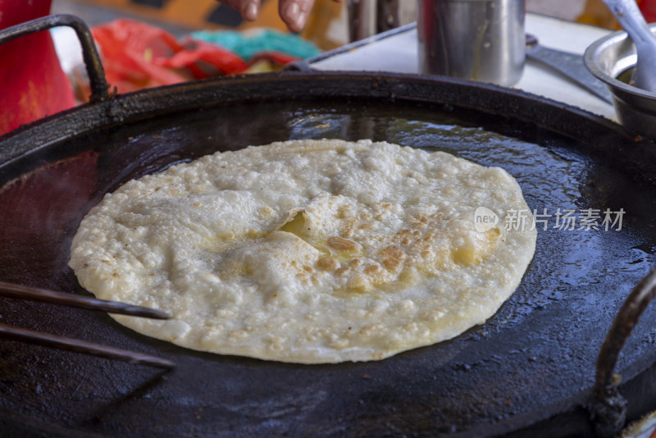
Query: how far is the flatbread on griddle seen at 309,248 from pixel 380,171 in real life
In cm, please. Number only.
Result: 10.0
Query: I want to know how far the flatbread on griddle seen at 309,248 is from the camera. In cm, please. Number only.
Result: 54.6
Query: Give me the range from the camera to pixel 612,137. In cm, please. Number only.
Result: 63.5
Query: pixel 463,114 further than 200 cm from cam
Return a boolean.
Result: false
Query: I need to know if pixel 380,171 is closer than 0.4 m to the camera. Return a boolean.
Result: false
